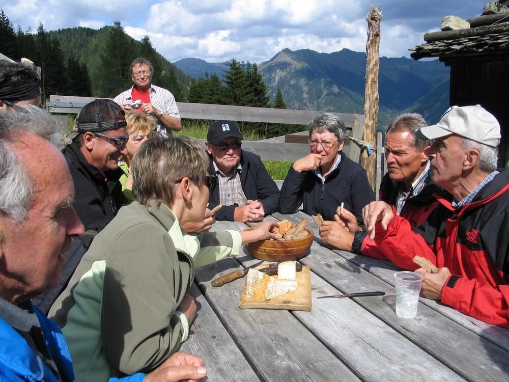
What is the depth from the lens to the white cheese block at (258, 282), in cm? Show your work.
Edges: (257, 269), (251, 298)
Physical size across the view ≈ 14.6 cm
Size in the image = √((257 - 251)² + (298 - 269)²) = 30 px
Focal length ≈ 400 px
Depth = focal length · physical size / size in the image = 400 · 14.6 / 30 = 194.7 cm
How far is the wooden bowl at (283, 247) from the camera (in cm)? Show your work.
Edges: (247, 251), (313, 233)
Physical size across the view ≈ 40.2 cm
Size in the image = √((313 - 247)² + (251 - 233)²) = 68 px
Depth = focal length · physical size / size in the image = 400 · 40.2 / 68 = 236.5 cm
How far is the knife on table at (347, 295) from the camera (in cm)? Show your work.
Edges: (317, 298), (385, 293)
Physical size across the view ≈ 32.9 cm
Size in the image = √((385 - 317)² + (298 - 293)²) = 68 px
Depth = focal length · physical size / size in the image = 400 · 32.9 / 68 = 193.5 cm
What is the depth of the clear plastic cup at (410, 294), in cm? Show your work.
Edges: (408, 271), (408, 318)
Physical size across the view ≈ 20.9 cm
Size in the image = 318 - 271 = 47 px
Depth = focal length · physical size / size in the image = 400 · 20.9 / 47 = 177.9 cm
